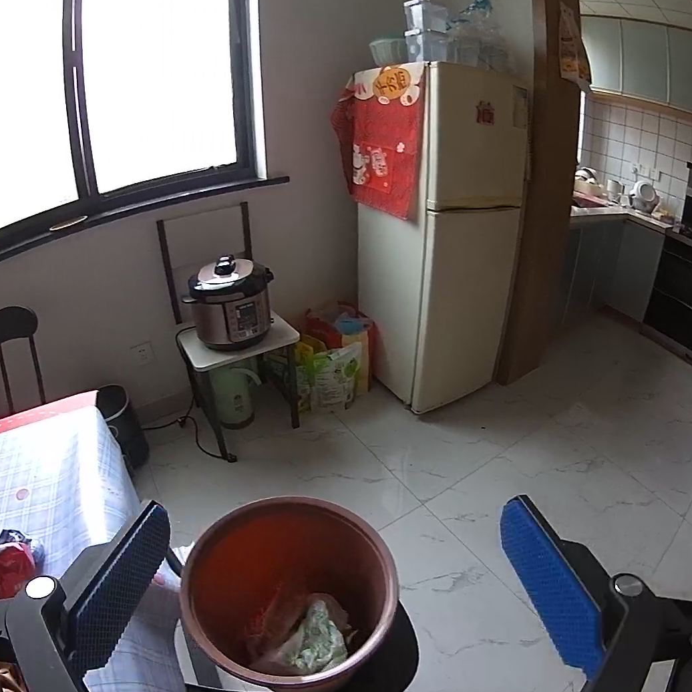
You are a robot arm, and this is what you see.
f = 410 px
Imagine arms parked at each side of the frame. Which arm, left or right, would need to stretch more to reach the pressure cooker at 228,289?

right

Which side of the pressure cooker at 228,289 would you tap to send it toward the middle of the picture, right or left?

left

